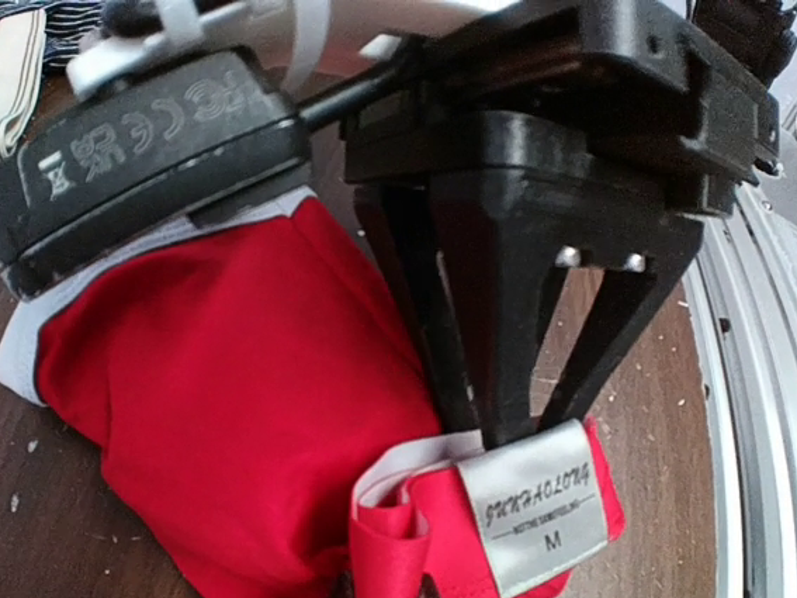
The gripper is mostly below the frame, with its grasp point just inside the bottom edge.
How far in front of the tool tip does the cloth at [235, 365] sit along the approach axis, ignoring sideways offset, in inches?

About 1.5 inches, forward only.

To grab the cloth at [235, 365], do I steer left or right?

Looks like left.

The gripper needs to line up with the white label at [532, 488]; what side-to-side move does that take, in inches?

For the white label at [532, 488]: 1.3 inches to the right.

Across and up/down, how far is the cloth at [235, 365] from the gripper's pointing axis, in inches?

To line the gripper up with the cloth at [235, 365] in its own frame, it should move 1.5 inches to the left and 1.4 inches up.

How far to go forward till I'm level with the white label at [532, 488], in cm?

It's 1.3 centimetres.

